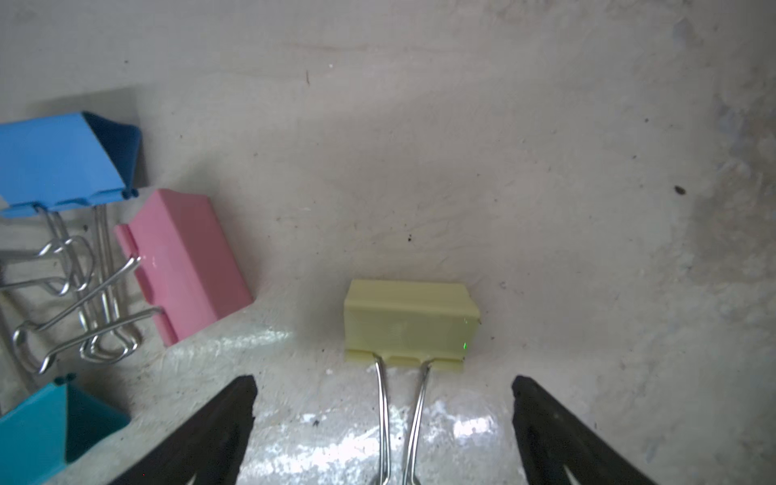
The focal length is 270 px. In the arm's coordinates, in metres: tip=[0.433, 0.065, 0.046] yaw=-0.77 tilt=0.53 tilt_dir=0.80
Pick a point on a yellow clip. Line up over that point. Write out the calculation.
Yellow clip: pixel (409, 320)
Spot straight below the gripper: (384, 364)
Gap right in the image ≈ 0.010 m
Gap up in the image ≈ 0.023 m
Image right, in the arm's axes = (cos(yaw), sin(yaw)) = (cos(-0.77), sin(-0.77)) = (0.718, -0.696)
Image up, in the arm's axes = (-sin(yaw), cos(yaw)) = (0.696, 0.718)
Move = gap right * image right + gap up * image up = 0.010 * (0.718, -0.696) + 0.023 * (0.696, 0.718) = (0.023, 0.010) m
Goal = tip + move = (0.433, 0.065) + (0.023, 0.010) = (0.456, 0.075) m
Distance to move = sqrt(0.023^2 + 0.010^2) = 0.025 m
Lined up to begin with (within 0.02 m)? 0.025 >= 0.02, so no
